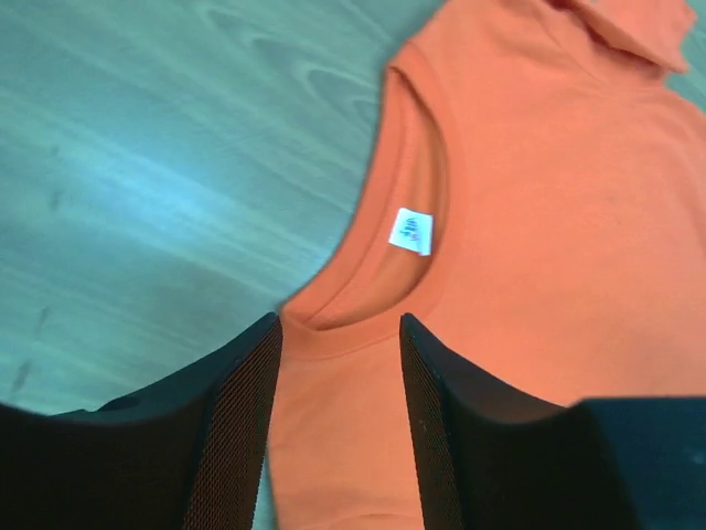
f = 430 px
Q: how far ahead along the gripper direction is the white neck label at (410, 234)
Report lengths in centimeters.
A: 11.8
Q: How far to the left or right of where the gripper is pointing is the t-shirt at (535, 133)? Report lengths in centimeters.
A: right 14.2
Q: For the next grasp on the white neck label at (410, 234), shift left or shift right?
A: right
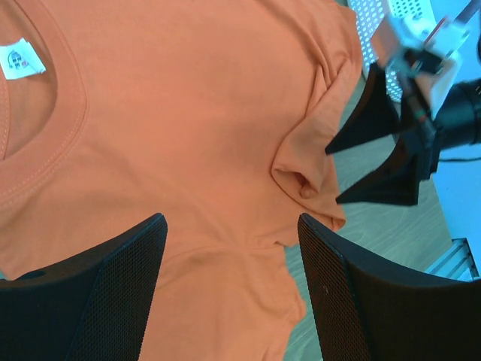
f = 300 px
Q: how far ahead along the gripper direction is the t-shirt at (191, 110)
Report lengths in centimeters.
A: 16.6
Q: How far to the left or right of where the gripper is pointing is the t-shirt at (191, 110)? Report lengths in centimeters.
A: left 4.6
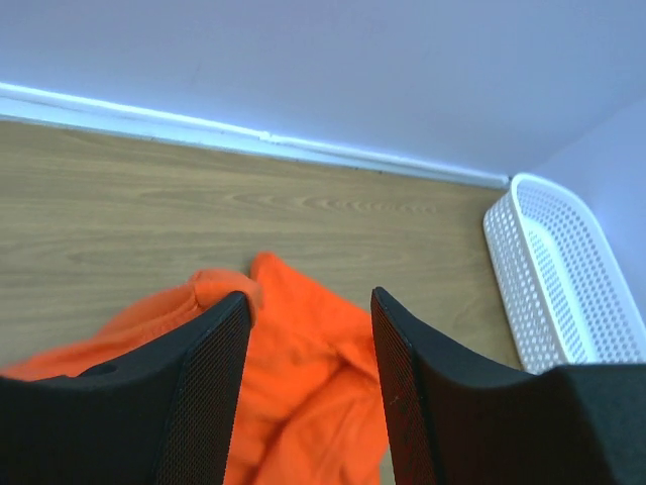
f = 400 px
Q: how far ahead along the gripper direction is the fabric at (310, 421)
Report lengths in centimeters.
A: 2.7
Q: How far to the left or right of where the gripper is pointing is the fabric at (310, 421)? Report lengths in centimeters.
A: left 0.9
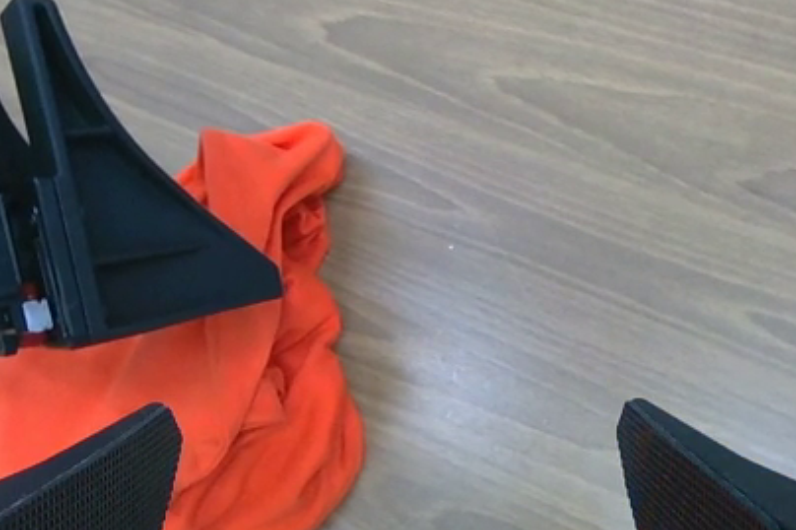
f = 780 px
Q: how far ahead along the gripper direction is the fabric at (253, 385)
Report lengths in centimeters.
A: 10.5
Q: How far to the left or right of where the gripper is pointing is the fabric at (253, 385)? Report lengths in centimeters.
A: left 6.4
